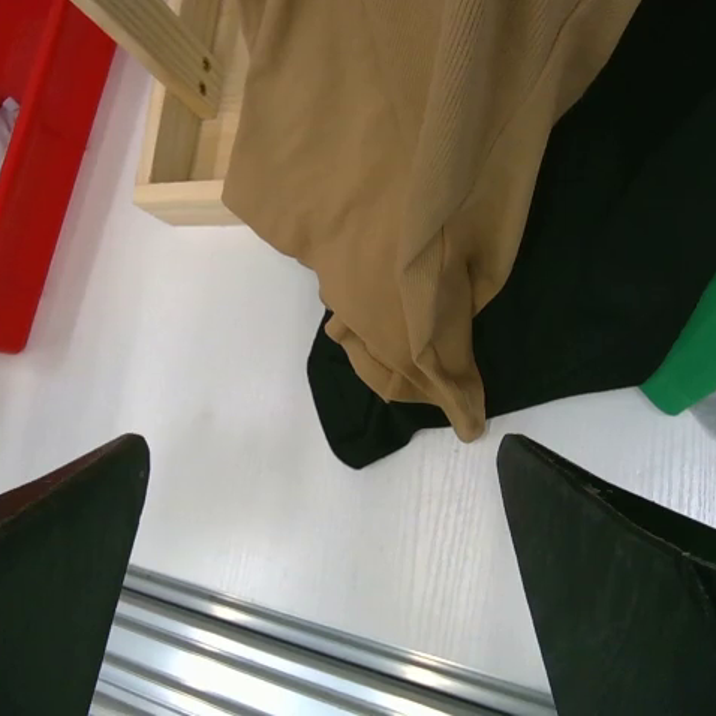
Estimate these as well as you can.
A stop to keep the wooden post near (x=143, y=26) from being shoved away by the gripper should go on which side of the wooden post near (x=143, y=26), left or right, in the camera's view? left
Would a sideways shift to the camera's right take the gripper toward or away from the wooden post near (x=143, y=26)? away from
